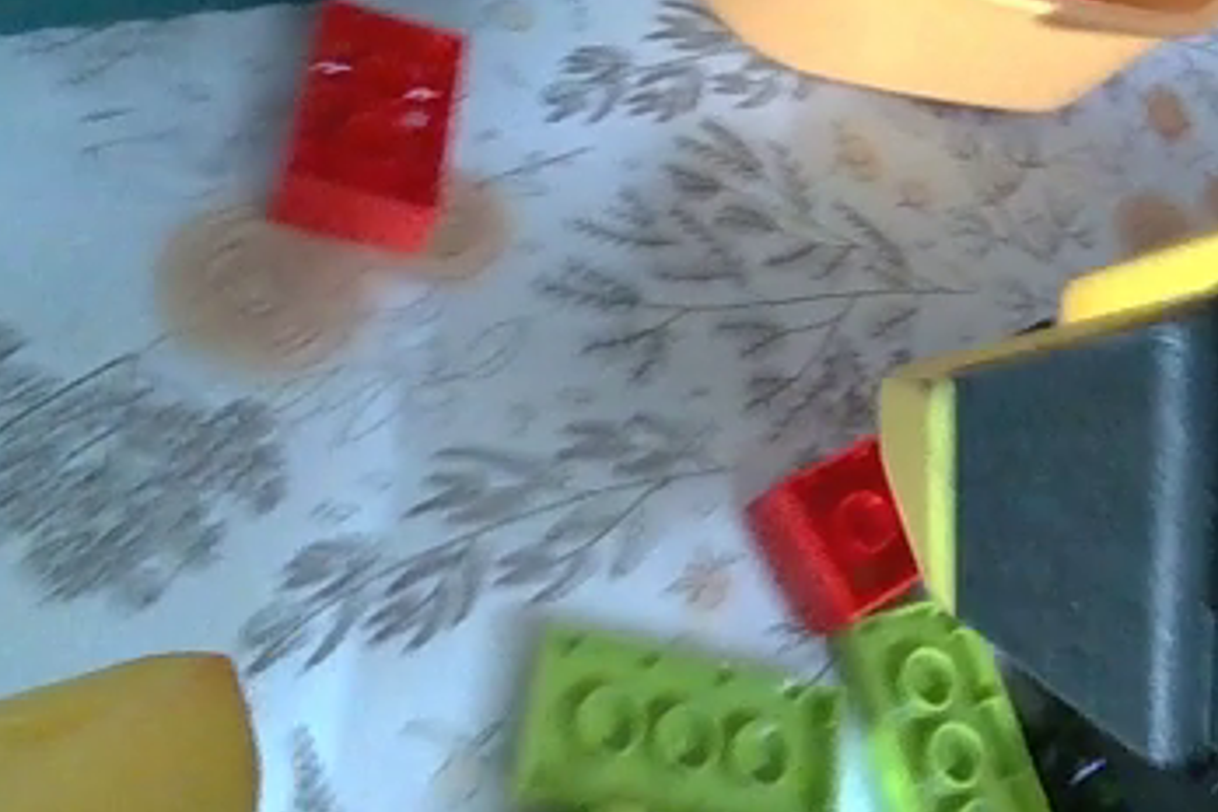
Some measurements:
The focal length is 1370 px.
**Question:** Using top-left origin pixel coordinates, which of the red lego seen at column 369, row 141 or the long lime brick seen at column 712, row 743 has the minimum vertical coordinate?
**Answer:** The red lego

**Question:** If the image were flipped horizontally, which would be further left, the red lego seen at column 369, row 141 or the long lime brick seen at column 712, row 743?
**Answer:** The long lime brick

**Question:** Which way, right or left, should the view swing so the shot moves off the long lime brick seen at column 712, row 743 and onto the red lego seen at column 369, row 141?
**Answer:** Left

